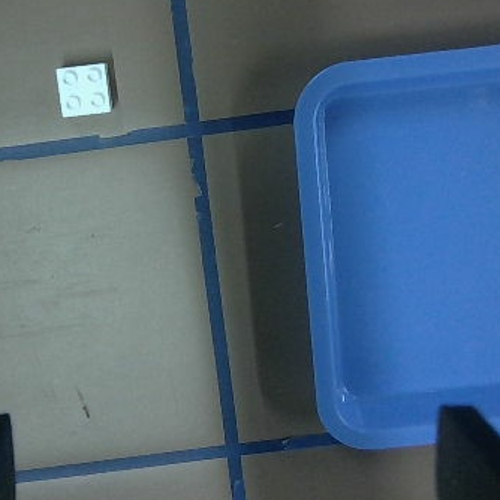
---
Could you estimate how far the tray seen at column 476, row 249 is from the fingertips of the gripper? 15.1 inches
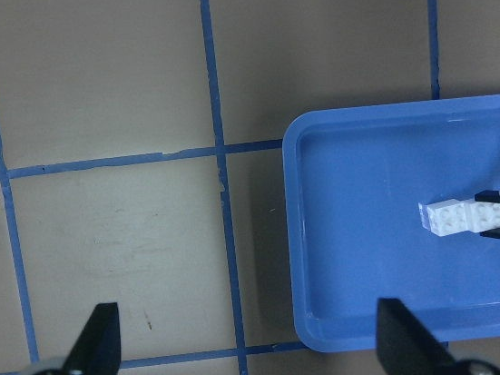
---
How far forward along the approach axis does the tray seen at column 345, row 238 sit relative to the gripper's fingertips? 12.3 inches
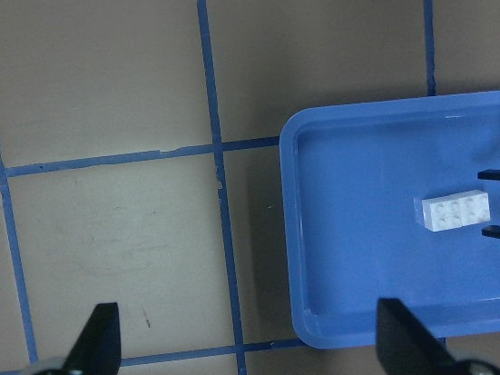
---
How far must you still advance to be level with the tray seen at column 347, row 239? 12.4 inches
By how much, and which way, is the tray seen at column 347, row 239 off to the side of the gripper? 5.5 inches to the right
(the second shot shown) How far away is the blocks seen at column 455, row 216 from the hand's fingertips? 15.3 inches
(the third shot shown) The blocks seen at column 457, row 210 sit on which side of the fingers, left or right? right
